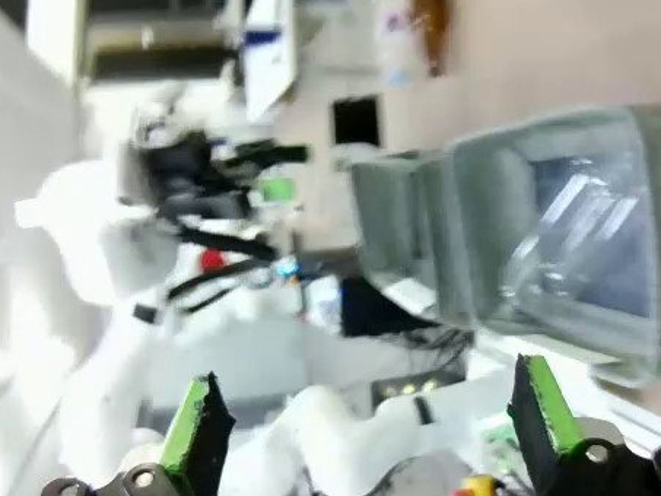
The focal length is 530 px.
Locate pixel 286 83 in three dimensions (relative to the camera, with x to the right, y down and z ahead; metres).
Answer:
(-0.164, -0.605, 1.901)

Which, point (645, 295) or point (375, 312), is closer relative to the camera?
point (645, 295)

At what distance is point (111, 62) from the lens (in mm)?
4671

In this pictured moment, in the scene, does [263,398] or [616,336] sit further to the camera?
[263,398]

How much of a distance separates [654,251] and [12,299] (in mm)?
3437

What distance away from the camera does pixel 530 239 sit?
1.970 ft

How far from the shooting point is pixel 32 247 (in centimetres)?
340.0

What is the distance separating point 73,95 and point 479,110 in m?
4.85

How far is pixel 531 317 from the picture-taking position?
59.1 centimetres

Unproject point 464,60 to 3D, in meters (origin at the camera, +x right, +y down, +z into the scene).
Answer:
(0.192, -0.271, 0.720)

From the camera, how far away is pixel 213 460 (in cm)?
12.1

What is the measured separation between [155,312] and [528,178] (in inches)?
20.47

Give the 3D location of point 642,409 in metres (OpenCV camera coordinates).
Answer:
(0.308, 0.160, 0.448)

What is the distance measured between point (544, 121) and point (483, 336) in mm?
658

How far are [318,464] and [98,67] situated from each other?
16.096ft

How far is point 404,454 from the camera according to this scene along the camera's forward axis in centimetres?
84.9

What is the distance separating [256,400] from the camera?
480.9 centimetres

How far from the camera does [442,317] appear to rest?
0.71 m

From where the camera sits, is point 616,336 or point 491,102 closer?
point 616,336

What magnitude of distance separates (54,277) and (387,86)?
11.960 feet

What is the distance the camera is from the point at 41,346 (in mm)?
3293

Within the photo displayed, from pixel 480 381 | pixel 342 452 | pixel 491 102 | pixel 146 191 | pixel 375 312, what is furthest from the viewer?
pixel 375 312

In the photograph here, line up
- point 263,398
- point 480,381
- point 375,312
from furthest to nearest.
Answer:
point 263,398
point 375,312
point 480,381
